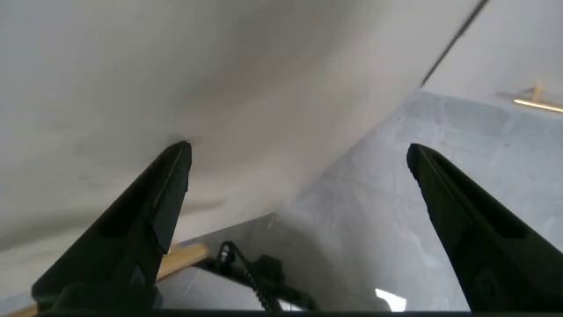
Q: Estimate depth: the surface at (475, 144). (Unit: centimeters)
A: about 66 cm
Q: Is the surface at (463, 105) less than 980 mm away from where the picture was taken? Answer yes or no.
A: yes
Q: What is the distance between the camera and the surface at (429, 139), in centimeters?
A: about 69 cm
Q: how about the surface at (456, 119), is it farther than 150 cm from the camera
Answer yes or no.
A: no
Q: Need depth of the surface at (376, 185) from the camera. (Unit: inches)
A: about 27 in
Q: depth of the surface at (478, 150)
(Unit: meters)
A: about 0.66 m
